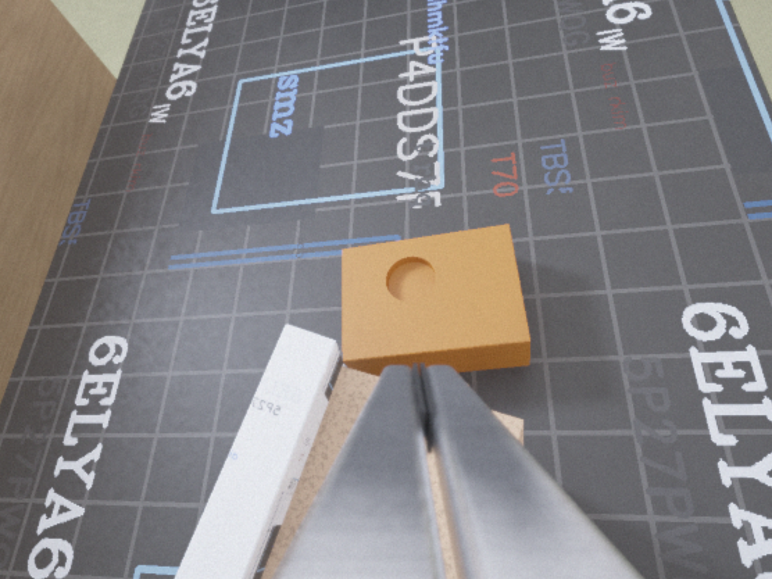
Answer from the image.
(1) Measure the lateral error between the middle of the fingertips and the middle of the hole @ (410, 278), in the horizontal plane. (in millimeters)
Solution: 104mm.
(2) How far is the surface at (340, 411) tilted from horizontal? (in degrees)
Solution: 0 deg.
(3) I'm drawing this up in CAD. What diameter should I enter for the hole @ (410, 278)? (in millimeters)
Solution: 27mm.
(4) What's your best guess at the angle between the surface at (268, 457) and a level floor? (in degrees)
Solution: 12 deg.
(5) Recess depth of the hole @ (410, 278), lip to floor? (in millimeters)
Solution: 7mm.
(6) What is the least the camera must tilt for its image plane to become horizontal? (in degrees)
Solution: 29 deg.
